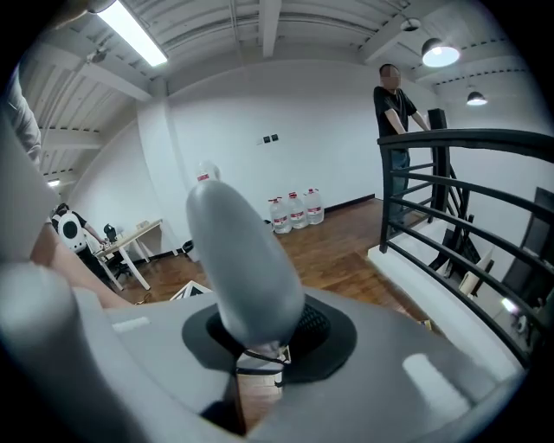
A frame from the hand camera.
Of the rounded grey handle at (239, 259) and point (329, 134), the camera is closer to the rounded grey handle at (239, 259).
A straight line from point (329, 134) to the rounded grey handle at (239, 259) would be 2.34 m long.
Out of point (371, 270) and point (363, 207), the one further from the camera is point (363, 207).
